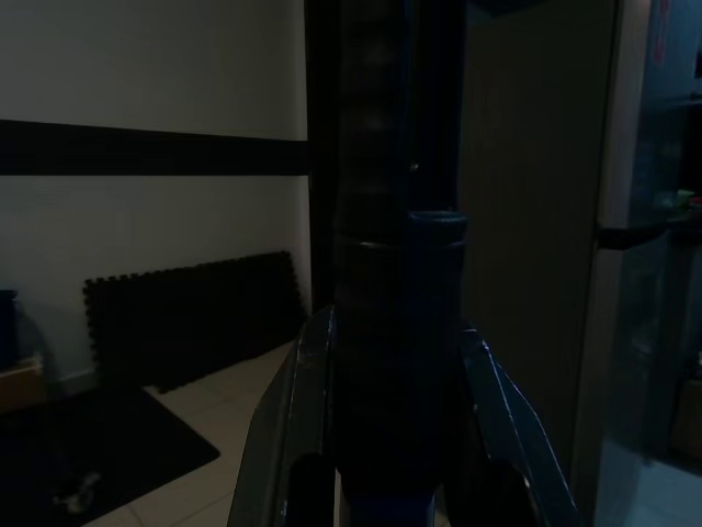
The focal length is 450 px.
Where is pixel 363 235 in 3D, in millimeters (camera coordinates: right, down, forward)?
(0, -4, 67)

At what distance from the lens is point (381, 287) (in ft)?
0.22

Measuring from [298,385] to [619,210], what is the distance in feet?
2.88

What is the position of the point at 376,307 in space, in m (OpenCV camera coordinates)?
(0.002, 0.007, 0.069)

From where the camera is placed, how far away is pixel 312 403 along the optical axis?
0.07 metres

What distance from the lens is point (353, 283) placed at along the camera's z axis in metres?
0.07

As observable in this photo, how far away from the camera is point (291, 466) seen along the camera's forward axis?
6.3 cm

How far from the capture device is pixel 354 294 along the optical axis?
7.0 cm

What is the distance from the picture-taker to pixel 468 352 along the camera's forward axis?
3.01 inches

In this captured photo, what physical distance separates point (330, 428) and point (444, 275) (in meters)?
0.03

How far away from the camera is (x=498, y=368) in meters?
0.07

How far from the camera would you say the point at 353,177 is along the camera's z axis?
67 millimetres

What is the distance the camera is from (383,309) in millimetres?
69

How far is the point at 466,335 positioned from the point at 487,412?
1.7cm

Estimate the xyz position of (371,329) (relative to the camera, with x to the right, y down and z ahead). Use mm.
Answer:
(2, 11, 70)

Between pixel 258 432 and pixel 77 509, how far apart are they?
4.661 feet
